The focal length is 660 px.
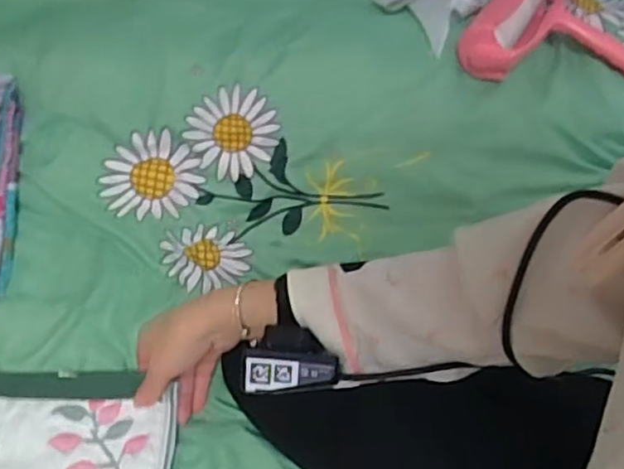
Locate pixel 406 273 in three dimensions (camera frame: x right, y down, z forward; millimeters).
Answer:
(68, 28, 466)

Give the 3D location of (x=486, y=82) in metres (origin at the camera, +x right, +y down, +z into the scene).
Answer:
(0.189, -0.165, 0.709)

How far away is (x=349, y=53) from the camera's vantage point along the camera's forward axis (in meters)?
0.71

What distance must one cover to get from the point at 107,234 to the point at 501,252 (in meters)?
0.42

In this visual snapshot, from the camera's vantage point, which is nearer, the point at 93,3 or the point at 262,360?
the point at 262,360

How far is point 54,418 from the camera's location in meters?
0.57

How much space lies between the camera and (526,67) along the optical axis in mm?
734

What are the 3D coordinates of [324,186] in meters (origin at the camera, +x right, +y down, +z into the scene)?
(0.014, -0.051, 0.699)

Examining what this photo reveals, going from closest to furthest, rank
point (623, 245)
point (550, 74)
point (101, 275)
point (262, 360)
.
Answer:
point (623, 245)
point (262, 360)
point (101, 275)
point (550, 74)

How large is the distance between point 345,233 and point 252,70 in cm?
19.4

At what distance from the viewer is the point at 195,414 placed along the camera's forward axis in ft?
1.97

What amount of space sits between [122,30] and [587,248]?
57.0 cm

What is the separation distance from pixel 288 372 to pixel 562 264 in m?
0.20

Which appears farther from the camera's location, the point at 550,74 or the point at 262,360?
the point at 550,74

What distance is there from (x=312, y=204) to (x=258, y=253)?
80 millimetres

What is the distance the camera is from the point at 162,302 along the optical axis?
0.65m

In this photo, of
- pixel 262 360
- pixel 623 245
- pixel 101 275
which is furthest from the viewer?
pixel 101 275

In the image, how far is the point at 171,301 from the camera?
649 mm

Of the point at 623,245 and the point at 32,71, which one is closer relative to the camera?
the point at 623,245

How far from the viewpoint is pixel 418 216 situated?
0.69 m

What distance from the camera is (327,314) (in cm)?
48.2

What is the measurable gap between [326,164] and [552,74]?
276mm

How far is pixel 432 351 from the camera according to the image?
1.501 feet
